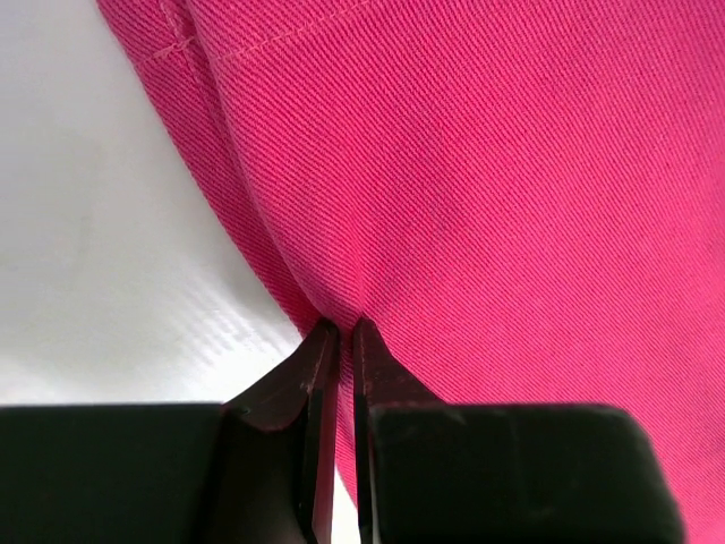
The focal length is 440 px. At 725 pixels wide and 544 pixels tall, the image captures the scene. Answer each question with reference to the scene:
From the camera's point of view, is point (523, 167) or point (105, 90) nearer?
point (105, 90)

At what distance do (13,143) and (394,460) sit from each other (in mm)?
130

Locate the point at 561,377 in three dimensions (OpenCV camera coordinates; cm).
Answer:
(7.7, 3.9, 17.4)

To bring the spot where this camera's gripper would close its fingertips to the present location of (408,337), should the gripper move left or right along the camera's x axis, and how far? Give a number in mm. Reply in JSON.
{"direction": "right", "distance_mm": 21}

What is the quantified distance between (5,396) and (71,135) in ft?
0.289

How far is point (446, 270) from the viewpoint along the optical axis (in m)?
0.147

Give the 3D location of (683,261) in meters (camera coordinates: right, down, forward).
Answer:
(0.117, -0.006, 0.161)

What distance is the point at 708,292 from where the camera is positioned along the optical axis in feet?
0.550

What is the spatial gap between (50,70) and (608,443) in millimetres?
135

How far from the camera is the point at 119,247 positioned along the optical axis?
12.8 centimetres

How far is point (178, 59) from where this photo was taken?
0.111 m

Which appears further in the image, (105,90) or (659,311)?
(659,311)

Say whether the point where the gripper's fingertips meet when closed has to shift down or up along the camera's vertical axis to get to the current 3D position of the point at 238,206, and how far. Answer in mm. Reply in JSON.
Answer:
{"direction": "up", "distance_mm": 37}

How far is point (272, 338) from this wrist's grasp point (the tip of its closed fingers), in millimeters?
26

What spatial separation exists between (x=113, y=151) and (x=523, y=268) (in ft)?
0.427

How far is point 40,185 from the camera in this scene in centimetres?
11.6

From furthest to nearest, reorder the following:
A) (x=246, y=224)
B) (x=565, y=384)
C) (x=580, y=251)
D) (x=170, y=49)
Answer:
(x=565, y=384)
(x=580, y=251)
(x=246, y=224)
(x=170, y=49)

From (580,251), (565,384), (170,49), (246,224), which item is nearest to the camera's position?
(170,49)

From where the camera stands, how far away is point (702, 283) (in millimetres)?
166

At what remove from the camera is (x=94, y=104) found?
111mm

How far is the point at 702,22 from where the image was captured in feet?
0.418

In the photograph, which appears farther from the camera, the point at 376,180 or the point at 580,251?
the point at 580,251

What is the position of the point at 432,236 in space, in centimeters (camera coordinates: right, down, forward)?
(2.1, -1.4, 14.2)

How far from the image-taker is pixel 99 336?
0.452ft

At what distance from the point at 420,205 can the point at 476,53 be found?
4.5 centimetres

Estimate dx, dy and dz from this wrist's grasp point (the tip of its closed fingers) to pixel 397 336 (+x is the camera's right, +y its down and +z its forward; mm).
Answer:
(17, 4, 5)

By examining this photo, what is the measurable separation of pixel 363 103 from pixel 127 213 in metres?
0.073
